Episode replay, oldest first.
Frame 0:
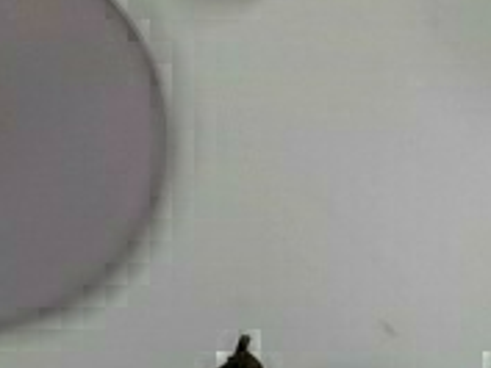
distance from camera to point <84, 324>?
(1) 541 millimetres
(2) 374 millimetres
(1)
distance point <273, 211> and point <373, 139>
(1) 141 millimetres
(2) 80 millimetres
(2)
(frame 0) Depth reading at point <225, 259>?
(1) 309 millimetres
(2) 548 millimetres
(2)
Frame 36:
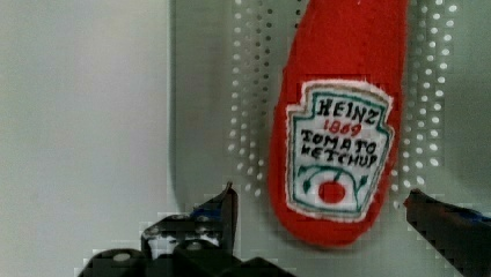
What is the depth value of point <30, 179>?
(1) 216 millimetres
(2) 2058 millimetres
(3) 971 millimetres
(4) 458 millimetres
(1)
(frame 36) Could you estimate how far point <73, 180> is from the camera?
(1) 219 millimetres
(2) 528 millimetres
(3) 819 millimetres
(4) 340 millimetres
(1)
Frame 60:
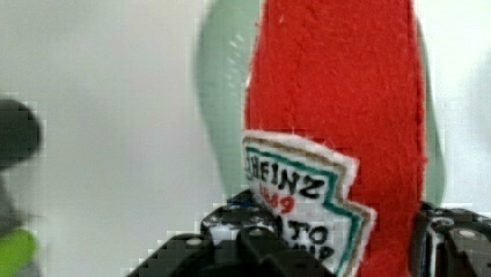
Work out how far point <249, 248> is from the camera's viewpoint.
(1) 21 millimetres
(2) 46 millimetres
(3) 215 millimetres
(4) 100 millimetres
(4)
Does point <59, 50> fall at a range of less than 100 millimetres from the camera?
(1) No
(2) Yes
(1)
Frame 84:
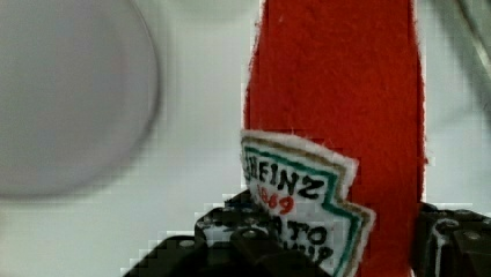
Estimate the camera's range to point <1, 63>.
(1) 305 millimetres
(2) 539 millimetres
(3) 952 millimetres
(1)
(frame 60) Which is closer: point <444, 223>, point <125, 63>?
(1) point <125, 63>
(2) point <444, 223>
(2)
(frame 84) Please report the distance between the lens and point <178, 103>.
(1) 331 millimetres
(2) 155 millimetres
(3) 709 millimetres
(1)
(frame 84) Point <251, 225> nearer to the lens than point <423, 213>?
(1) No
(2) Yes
(2)
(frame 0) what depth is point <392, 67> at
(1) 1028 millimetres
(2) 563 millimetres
(2)
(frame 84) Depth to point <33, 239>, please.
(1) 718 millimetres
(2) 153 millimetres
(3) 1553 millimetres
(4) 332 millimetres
(4)
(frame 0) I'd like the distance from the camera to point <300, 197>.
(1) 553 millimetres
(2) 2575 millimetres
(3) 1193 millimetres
(1)
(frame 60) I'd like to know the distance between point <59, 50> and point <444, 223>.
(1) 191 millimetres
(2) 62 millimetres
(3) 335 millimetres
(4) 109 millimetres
(3)
